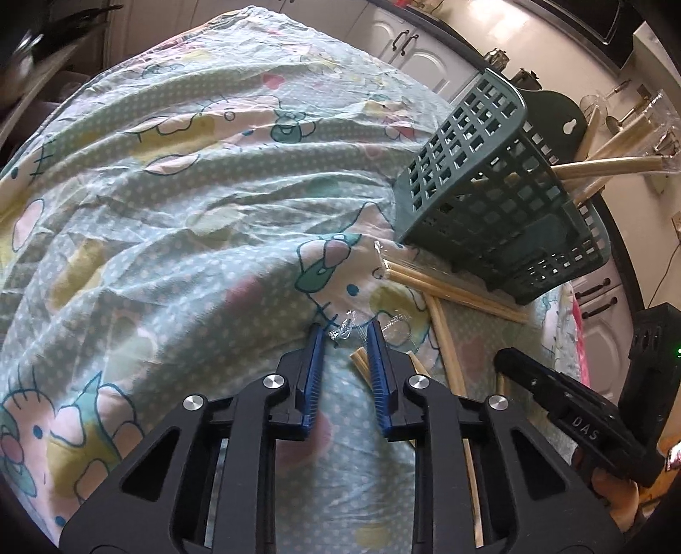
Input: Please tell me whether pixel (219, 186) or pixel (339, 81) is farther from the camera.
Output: Pixel (339, 81).
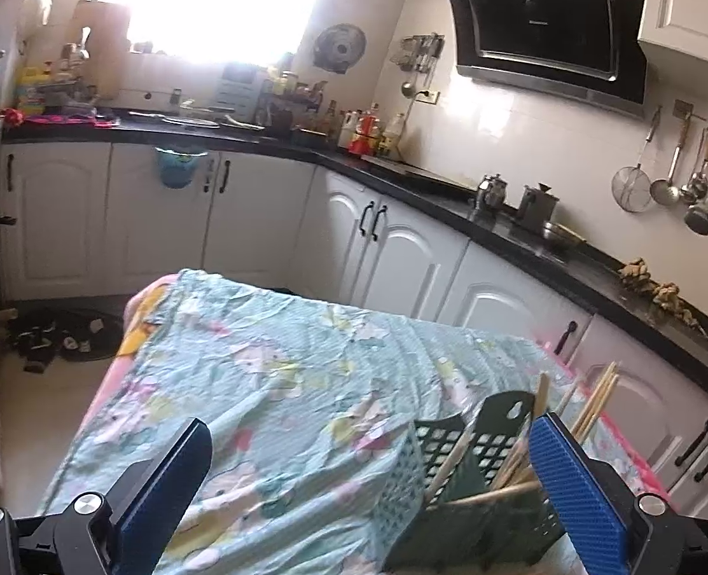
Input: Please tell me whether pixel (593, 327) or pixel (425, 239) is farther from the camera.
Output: Pixel (425, 239).
